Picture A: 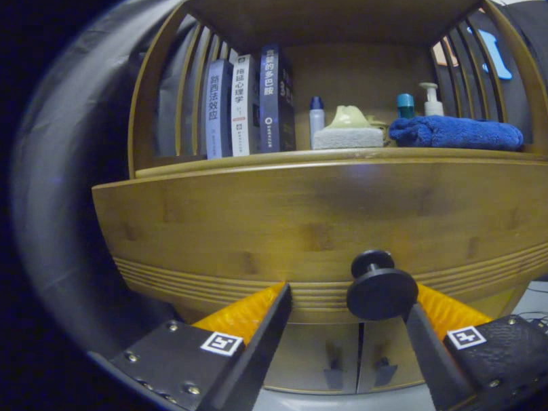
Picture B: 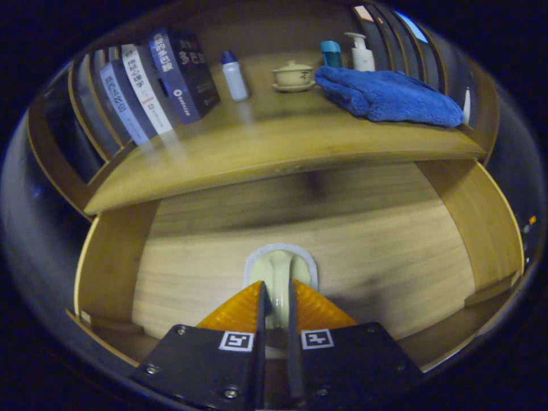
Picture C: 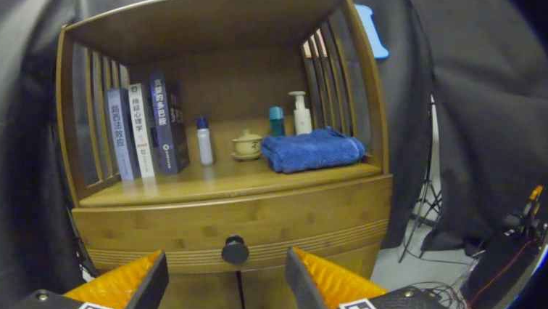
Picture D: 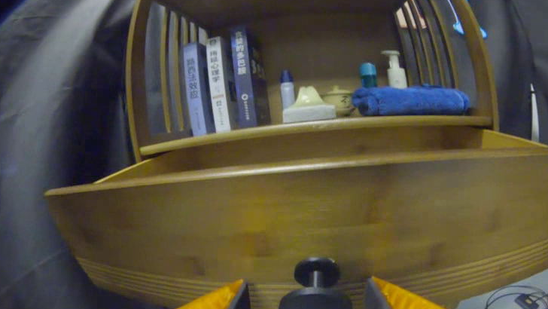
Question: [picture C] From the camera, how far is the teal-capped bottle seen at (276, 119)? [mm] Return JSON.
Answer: {"value_mm": 602}

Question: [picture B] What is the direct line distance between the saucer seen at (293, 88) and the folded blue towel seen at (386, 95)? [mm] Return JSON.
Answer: {"value_mm": 197}

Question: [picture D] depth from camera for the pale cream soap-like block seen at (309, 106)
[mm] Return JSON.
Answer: {"value_mm": 322}

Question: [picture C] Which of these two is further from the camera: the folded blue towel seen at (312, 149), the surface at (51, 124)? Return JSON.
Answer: {"value": "surface at (51, 124)"}

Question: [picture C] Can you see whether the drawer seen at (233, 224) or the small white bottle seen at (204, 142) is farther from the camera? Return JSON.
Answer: {"value": "small white bottle"}

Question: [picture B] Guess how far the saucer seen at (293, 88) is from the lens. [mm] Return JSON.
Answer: {"value_mm": 270}

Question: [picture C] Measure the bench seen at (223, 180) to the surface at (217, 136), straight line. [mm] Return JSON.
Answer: {"value_mm": 293}

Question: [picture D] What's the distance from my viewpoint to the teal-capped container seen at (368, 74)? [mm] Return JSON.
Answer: {"value_mm": 513}

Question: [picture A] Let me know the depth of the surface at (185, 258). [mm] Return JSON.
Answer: {"value_mm": 172}

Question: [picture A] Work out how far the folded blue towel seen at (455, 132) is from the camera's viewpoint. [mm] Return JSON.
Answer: {"value_mm": 181}

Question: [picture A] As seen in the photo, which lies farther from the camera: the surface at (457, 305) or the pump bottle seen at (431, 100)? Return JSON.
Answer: {"value": "pump bottle seen at (431, 100)"}

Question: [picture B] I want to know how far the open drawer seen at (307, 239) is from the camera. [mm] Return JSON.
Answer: {"value_mm": 226}

